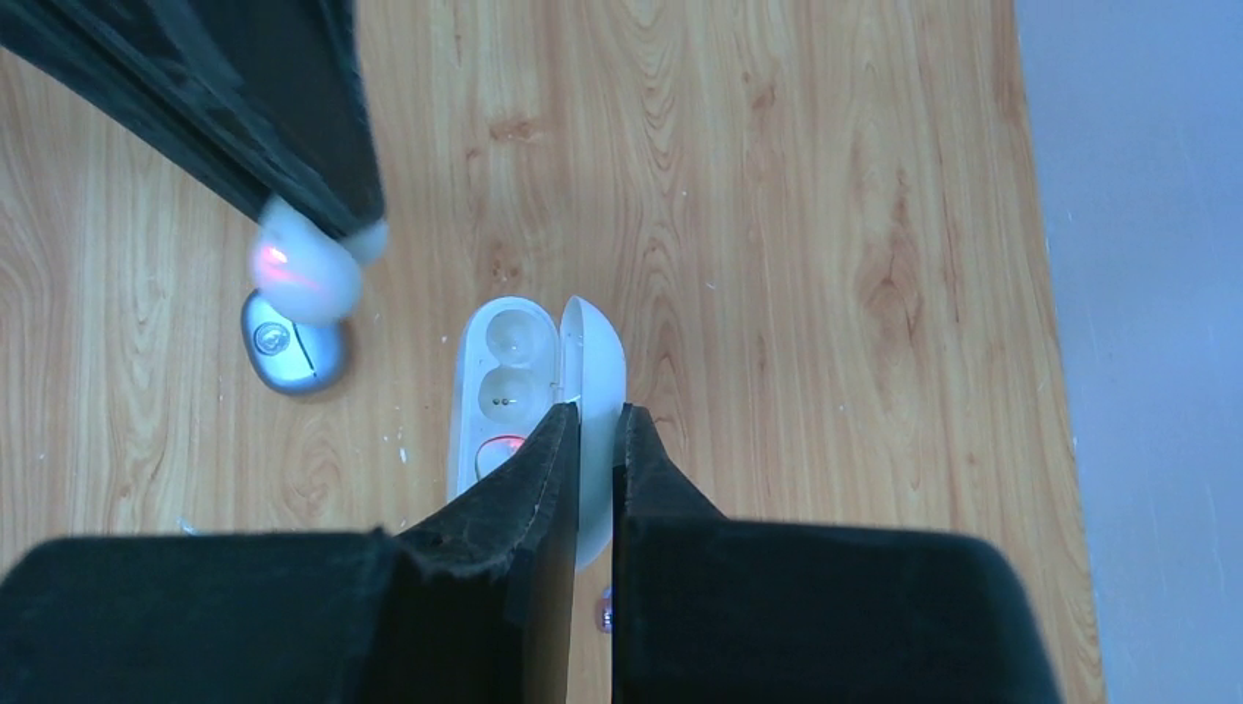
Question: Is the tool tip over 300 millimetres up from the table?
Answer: no

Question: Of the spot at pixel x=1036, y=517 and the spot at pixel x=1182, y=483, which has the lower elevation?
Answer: the spot at pixel x=1036, y=517

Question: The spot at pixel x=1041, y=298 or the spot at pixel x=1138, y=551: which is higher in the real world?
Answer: the spot at pixel x=1138, y=551

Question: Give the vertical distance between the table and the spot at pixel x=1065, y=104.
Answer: 29 millimetres

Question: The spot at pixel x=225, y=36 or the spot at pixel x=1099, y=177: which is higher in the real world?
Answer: the spot at pixel x=225, y=36

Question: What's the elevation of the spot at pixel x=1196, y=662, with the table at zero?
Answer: 60 millimetres

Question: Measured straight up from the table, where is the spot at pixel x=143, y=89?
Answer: 298 millimetres

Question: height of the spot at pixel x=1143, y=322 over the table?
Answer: 60 millimetres

